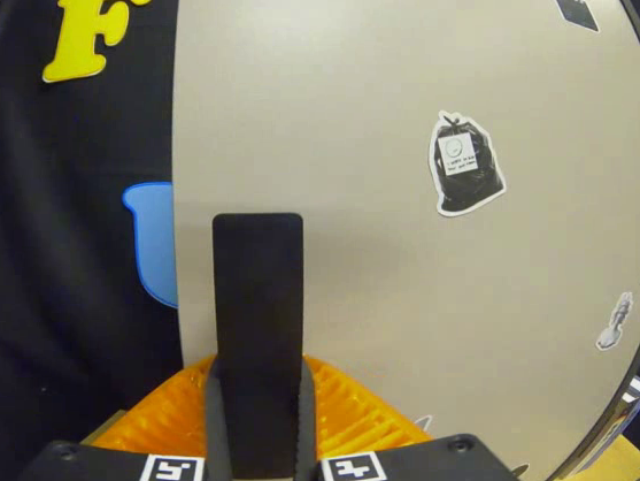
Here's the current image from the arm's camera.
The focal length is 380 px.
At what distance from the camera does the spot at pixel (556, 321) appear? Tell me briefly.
Somewhere near 19.4 cm.

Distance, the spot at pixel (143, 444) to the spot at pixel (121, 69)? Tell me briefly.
About 90.4 cm, straight-line.

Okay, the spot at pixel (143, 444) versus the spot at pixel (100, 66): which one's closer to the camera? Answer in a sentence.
The spot at pixel (143, 444) sits closer.

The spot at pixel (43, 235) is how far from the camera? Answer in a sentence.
That's 68.8 cm.

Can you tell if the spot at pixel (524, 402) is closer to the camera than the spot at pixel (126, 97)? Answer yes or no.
Yes.

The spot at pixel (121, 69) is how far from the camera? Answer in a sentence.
The depth is 68.9 cm.

